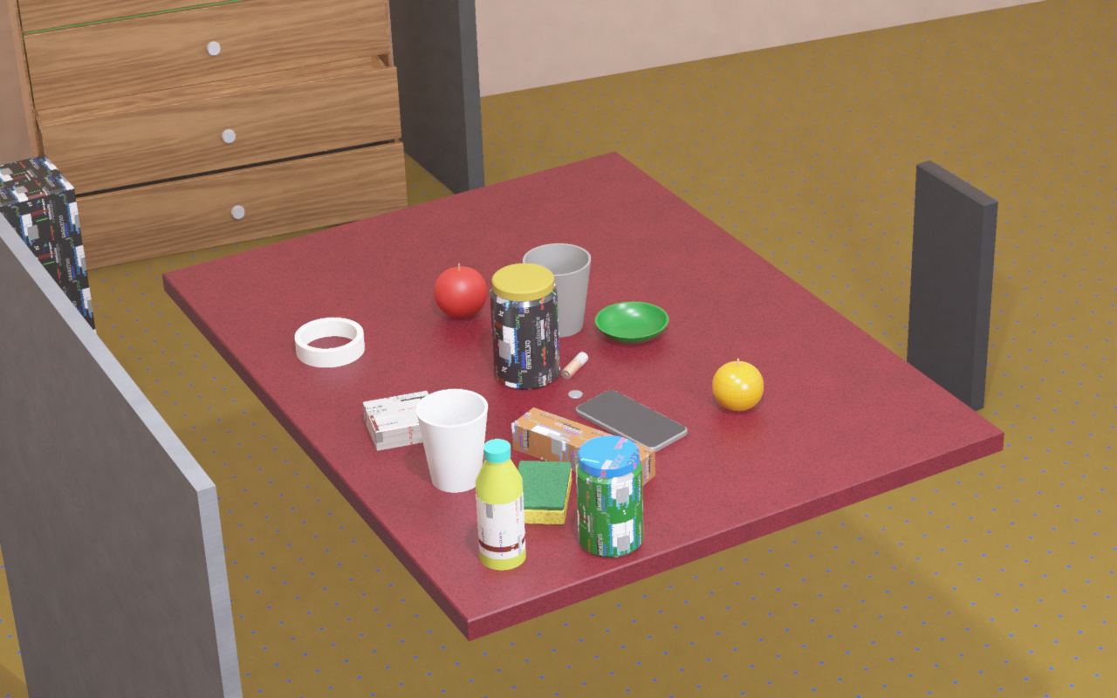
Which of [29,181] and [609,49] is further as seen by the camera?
[609,49]

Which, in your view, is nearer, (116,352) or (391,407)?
(391,407)

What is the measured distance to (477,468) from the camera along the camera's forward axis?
283.3 cm

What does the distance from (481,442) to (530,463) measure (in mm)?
68

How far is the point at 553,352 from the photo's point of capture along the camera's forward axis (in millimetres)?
3026

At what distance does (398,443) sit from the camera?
2926 mm

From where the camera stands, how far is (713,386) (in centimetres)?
296.4

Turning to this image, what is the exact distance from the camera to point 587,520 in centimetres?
268.8

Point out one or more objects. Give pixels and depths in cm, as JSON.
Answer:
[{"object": "bottle", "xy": [500, 509], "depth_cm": 265.2}]

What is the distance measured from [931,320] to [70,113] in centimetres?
182.1

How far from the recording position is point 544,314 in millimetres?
2985

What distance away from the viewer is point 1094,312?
14.779ft

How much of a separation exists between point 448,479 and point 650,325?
1.526 ft

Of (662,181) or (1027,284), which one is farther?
(662,181)

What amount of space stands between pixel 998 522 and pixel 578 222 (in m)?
0.971

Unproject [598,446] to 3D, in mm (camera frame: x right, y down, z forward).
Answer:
(46, 112, 2683)

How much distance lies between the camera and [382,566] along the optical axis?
3.854m

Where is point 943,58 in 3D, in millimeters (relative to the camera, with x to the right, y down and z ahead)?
(920, -693, 5578)
